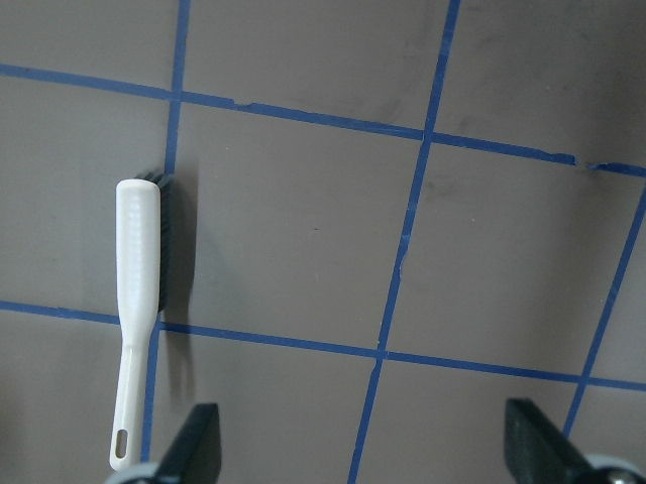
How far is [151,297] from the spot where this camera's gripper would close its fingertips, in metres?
0.324

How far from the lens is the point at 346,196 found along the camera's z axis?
18.44 inches

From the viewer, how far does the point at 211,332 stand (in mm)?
501

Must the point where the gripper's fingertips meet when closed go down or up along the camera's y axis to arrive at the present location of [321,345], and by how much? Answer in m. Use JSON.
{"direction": "down", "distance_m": 0.057}

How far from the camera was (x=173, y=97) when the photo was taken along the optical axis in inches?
17.27

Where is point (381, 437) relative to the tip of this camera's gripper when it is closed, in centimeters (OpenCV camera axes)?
(4.9, 17.1, 38.1)

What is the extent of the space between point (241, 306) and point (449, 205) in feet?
0.789

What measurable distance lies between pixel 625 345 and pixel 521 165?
0.245 metres

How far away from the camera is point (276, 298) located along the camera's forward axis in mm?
494

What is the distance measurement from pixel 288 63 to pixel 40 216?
28.8 centimetres

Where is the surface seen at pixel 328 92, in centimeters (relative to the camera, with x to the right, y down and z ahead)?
(-0.1, -13.9, 44.2)

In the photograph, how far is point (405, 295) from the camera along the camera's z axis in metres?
0.498

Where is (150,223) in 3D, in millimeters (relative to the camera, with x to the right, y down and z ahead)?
(-159, -14, 415)

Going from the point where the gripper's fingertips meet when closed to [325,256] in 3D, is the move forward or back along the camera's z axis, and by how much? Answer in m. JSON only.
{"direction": "forward", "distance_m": 0.325}

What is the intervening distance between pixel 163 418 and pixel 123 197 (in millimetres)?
267

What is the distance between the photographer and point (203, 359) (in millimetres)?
508

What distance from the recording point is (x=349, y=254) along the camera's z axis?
0.484 meters

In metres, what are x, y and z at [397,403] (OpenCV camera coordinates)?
(0.077, 0.188, 0.531)

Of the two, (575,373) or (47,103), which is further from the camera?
(575,373)

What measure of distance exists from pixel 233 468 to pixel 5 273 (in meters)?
0.328

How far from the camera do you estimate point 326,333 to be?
1.660 feet

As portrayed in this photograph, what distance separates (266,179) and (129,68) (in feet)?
0.529

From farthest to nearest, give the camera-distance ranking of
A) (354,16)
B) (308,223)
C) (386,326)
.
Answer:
(386,326), (308,223), (354,16)

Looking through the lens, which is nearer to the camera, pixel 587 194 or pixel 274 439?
pixel 587 194

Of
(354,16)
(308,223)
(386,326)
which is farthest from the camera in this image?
(386,326)

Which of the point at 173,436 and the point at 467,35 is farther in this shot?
the point at 173,436

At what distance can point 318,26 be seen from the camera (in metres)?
0.427
